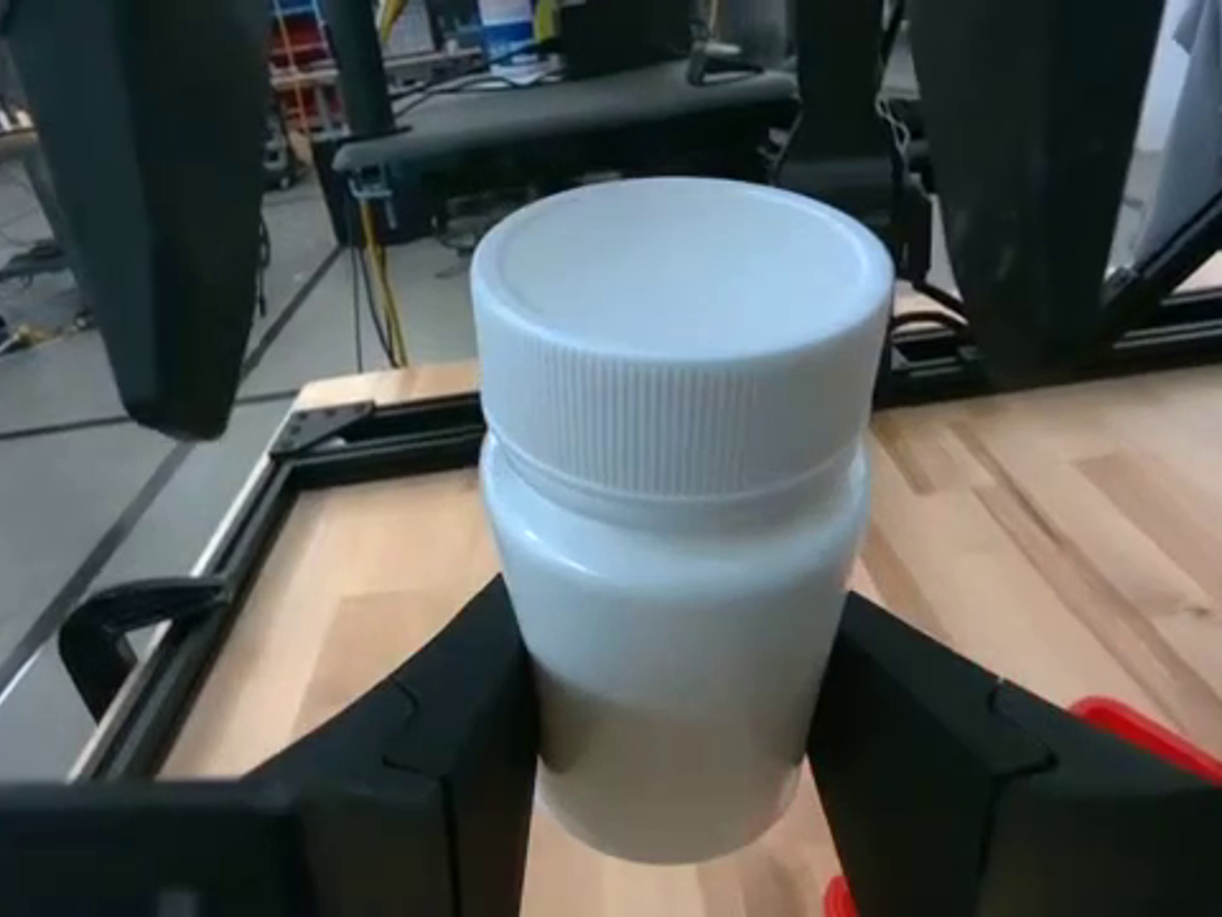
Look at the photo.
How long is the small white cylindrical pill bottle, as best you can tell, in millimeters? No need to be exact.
75 mm
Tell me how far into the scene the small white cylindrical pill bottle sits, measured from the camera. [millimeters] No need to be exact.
62 mm
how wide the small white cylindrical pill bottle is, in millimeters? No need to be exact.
34 mm
